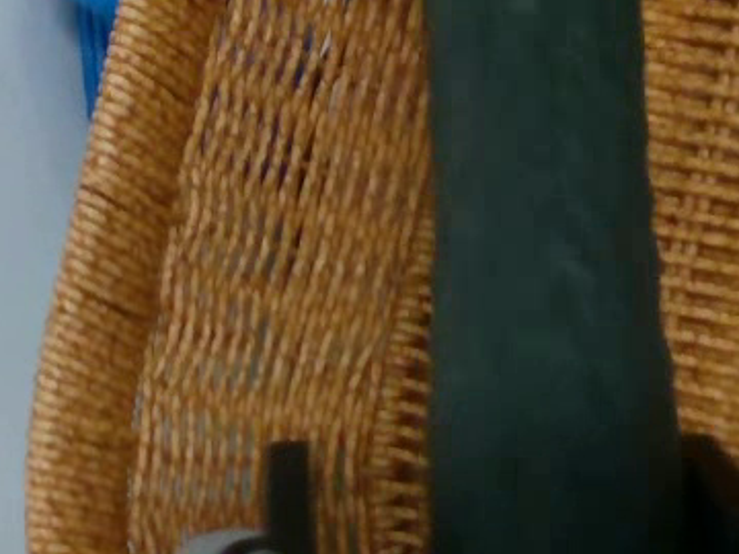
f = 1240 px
Question: Tell me how far into the scene the spot at (122, 173) sits, measured from the camera. A rough figure will do. Write numbers in words.
Answer: twenty-six centimetres

Question: Which lies at the greater depth: the spot at (17, 214) or the spot at (389, 368)?
Answer: the spot at (17, 214)

Question: How much further from the lens than the spot at (703, 290) is the spot at (1, 358)? A rough figure will do. Write numbers in words.
Answer: twenty-one centimetres

Question: What is the direct line distance between the spot at (703, 290) and the spot at (389, 368)? A rough figure will do. Write numbers in words.
Answer: seven centimetres

Question: I need the actual distance from the spot at (239, 448) to the spot at (1, 358), not the on-screen one. A rough figure will do. Write numbers in words.
Answer: twenty-four centimetres

